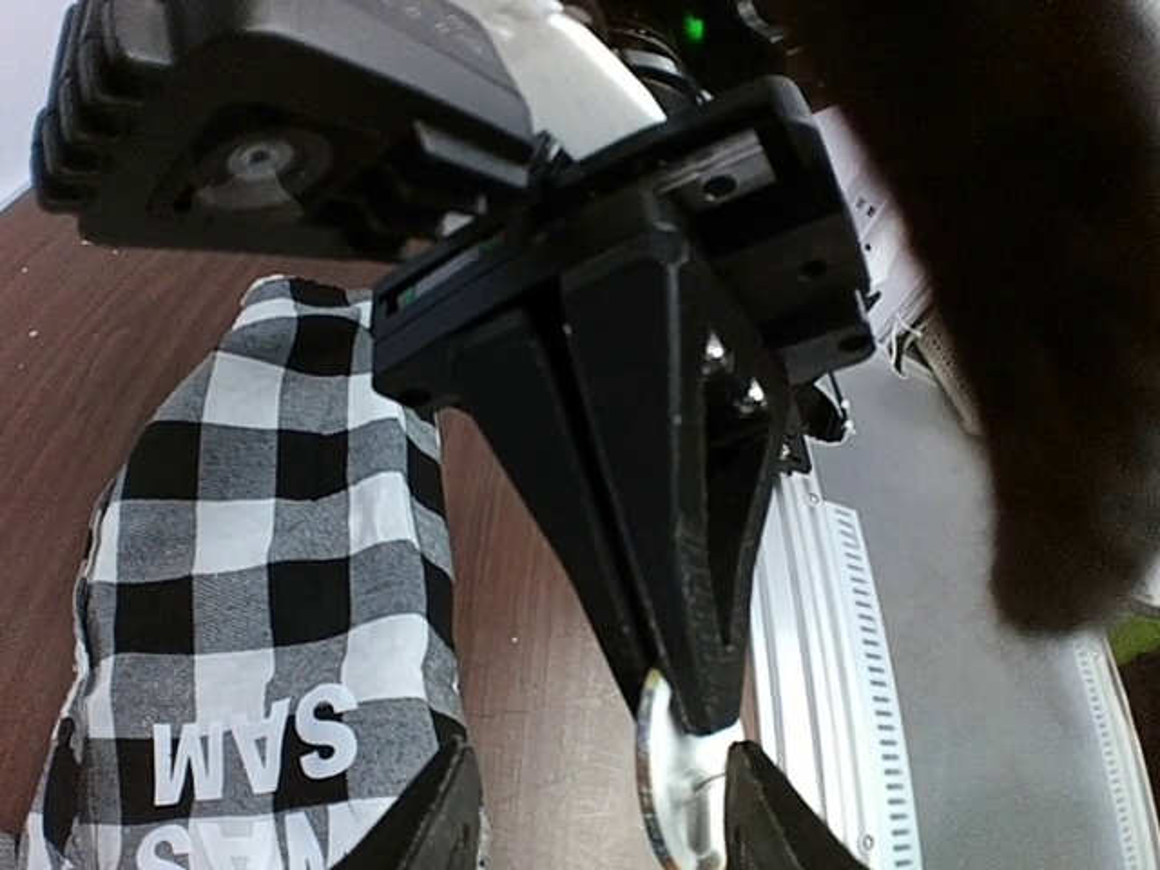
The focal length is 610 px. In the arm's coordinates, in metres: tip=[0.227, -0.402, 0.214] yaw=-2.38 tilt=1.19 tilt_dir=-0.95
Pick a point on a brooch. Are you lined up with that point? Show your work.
Brooch: at (667, 798)
Where the gripper would land if lowered vertically: (602, 769)
Gap right in the image: about 0.006 m
Gap up in the image: about -0.007 m
Image right, in the arm's axes = (cos(yaw), sin(yaw)) = (cos(-2.38), sin(-2.38)) = (-0.724, -0.690)
Image up, in the arm's axes = (-sin(yaw), cos(yaw)) = (0.690, -0.724)
Move = gap right * image right + gap up * image up = 0.006 * (-0.724, -0.690) + (-0.007) * (0.690, -0.724) = (-0.009, 0.001) m
New position = tip + move = (0.227, -0.402) + (-0.009, 0.001) = (0.218, -0.401) m
Length of the move = sqrt((-0.009)^2 + 0.001^2) = 0.009 m
Lined up (within 0.02 m)? 0.009 < 0.02, so yes
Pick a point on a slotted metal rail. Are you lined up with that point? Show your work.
Slotted metal rail: at (852, 635)
Where the gripper would land if lowered vertically: (602, 769)
Gap right in the image: about 0.274 m
Gap up in the image: about 0.155 m
Image right, in the arm's axes = (cos(yaw), sin(yaw)) = (cos(-2.38), sin(-2.38)) = (-0.724, -0.690)
Image up, in the arm's axes = (-sin(yaw), cos(yaw)) = (0.690, -0.724)
Move = gap right * image right + gap up * image up = 0.274 * (-0.724, -0.690) + 0.155 * (0.690, -0.724) = (-0.091, -0.301) m
New position = tip + move = (0.227, -0.402) + (-0.091, -0.301) = (0.136, -0.703) m
Length of the move = sqrt((-0.091)^2 + (-0.301)^2) = 0.314 m
Lined up (within 0.02 m)? 0.314 >= 0.02, so no
